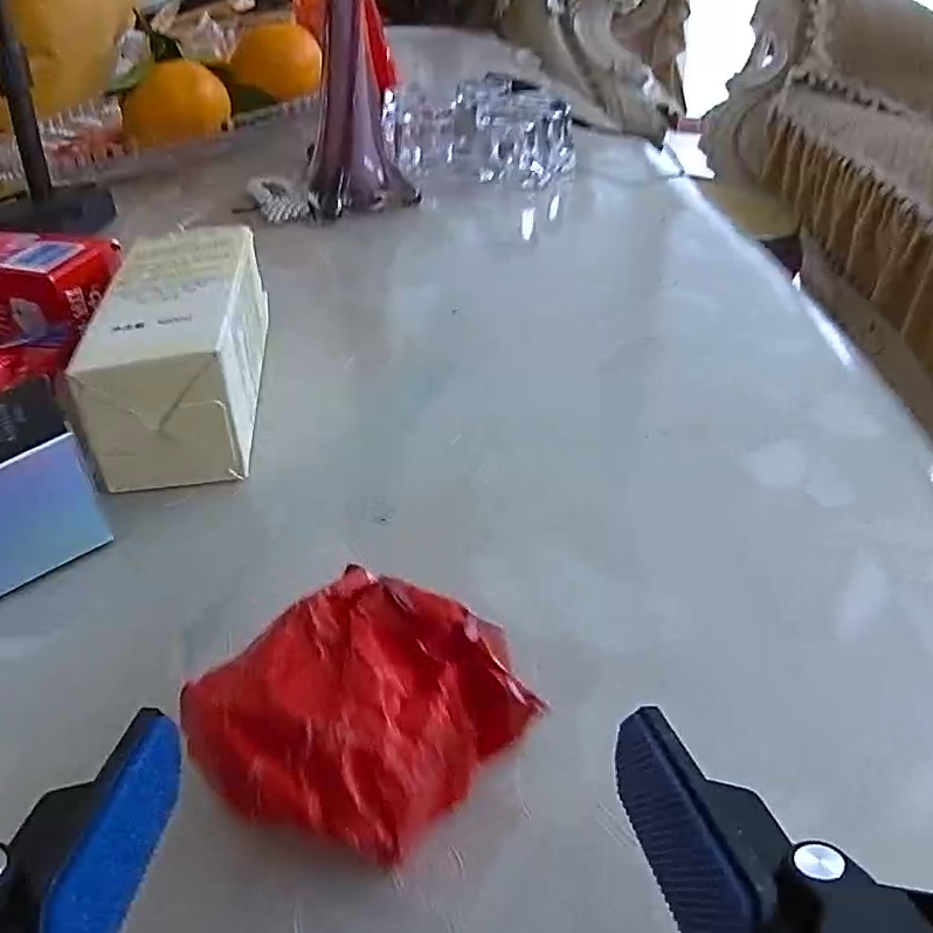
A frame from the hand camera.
Give your best guess for how wide the crumpled red wrapper at (361, 703) is. Give it in cm. Roughly is fine. Number only. -> 5
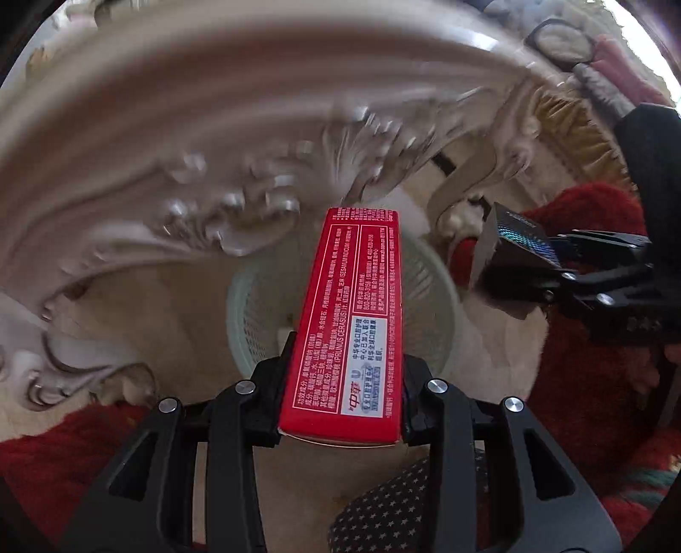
Give your best guess for how wide the long red toothpaste box at (349, 315) is. Give it in cm. Roughly is fine. Number only. -> 3
